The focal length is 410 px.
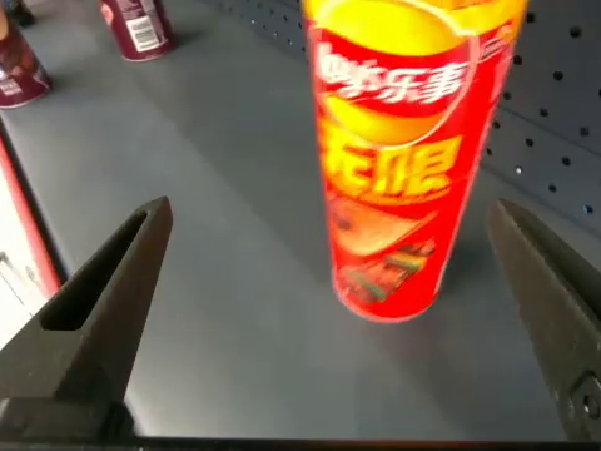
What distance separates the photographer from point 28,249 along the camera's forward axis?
0.313m

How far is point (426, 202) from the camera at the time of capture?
0.527ft

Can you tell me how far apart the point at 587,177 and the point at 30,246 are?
1.269ft

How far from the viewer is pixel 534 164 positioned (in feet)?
0.908

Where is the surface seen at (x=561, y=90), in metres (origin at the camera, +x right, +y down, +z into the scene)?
(0.147, -0.076, 0.235)

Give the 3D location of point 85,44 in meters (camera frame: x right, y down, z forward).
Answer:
(-0.274, -0.231, 0.525)

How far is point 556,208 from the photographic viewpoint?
0.920ft

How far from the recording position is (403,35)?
10.8 cm

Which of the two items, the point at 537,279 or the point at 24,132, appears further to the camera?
the point at 24,132

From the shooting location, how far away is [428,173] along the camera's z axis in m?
0.149

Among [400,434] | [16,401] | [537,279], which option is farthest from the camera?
[400,434]

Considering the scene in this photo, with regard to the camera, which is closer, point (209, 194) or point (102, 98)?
point (209, 194)

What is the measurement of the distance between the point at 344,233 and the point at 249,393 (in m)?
0.107

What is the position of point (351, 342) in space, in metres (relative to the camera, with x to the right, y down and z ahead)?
(0.030, 0.068, 0.241)

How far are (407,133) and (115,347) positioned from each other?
0.103 metres

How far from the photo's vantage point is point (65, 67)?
0.492m

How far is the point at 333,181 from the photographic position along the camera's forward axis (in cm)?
17.0

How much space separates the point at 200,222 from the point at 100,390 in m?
0.236

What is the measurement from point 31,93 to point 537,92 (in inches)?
18.98

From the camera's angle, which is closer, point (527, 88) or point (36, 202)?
point (527, 88)

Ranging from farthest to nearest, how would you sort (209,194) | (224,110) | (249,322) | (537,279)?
(224,110) → (209,194) → (249,322) → (537,279)

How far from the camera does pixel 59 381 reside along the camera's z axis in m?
0.068

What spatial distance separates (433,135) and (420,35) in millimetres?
36
